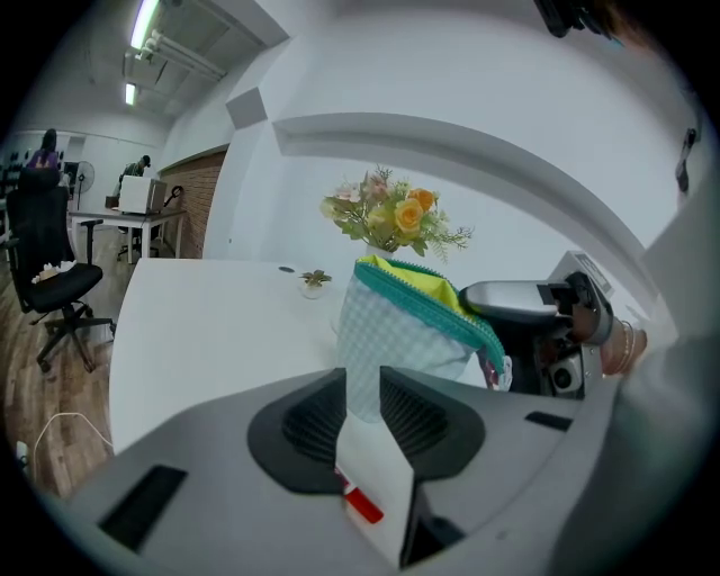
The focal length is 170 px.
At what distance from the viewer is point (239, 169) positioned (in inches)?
29.71

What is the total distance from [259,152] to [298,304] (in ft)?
3.156

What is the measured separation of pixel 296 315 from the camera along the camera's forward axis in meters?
0.377

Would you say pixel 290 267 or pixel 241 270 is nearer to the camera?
pixel 241 270

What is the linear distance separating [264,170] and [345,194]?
911 mm

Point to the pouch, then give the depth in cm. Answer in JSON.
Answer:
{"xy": [410, 325], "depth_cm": 11.9}

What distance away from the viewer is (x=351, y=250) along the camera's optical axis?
2.478 feet

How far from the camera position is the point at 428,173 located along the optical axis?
59.4 cm

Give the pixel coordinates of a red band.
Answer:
[362,504]

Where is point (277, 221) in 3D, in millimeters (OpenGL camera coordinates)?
(-499, 397, -907)

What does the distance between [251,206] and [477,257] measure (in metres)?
1.187

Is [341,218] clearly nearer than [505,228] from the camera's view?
Yes

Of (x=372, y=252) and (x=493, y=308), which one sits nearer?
(x=493, y=308)

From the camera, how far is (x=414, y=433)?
72 mm

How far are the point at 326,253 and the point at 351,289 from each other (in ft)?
2.280

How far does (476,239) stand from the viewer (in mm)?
562

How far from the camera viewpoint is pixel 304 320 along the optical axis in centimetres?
37.3

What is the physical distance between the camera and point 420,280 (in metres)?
0.138

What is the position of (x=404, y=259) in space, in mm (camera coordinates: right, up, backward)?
(175, 117, -674)
